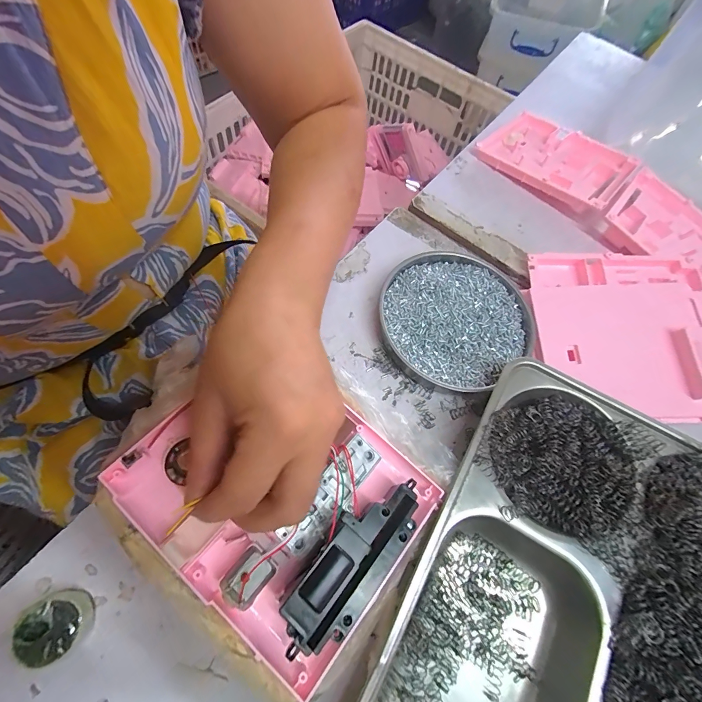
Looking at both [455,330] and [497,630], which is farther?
[455,330]

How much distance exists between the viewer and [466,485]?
0.228m

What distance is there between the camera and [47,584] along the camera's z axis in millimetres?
210

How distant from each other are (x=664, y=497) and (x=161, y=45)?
38.2cm

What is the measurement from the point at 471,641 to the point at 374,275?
0.285 m

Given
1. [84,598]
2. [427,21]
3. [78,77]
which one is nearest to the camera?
[78,77]

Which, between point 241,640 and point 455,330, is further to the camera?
point 455,330

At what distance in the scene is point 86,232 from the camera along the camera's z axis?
0.182m

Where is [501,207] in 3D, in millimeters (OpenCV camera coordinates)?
(171, -163, 395)

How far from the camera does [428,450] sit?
238 mm

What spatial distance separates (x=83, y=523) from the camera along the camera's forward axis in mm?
225

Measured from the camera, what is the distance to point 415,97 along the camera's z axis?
112.0 centimetres

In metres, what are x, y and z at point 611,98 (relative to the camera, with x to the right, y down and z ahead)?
(0.407, -0.394, 0.545)

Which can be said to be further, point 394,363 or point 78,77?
point 394,363

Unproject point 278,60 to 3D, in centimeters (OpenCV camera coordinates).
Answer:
(-5.4, -21.5, 25.7)

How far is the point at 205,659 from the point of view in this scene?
0.204m

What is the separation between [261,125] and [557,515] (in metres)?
0.374

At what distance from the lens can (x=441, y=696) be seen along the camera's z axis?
8.20 inches

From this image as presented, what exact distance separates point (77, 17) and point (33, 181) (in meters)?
0.069

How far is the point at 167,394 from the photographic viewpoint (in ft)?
0.771

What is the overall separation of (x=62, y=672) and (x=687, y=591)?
1.150 ft

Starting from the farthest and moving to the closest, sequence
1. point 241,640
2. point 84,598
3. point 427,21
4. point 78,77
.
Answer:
point 427,21, point 84,598, point 241,640, point 78,77

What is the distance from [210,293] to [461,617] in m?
0.337
